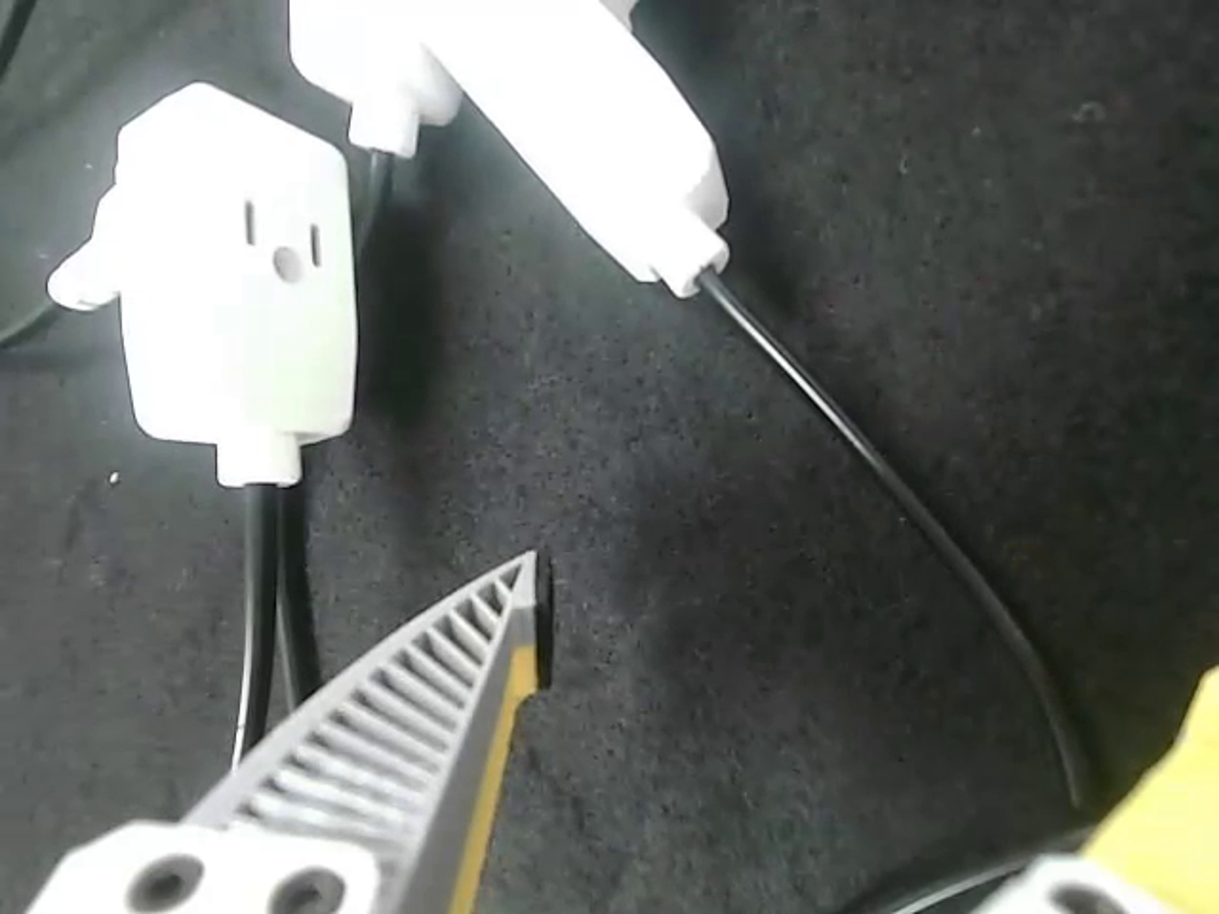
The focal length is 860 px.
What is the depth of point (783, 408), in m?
0.132
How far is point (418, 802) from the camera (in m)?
0.083
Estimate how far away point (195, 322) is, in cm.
12.1
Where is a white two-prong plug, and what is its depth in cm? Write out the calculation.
Position in the image: (221, 229)
Edges: (158, 437), (304, 133)
Apparent size = √((304 - 158)² + (437 - 133)²) = 337 px
True size ≈ 5.2 cm
Distance = focal length · true size / apparent size = 860 · 5.2 / 337 = 13.3 cm
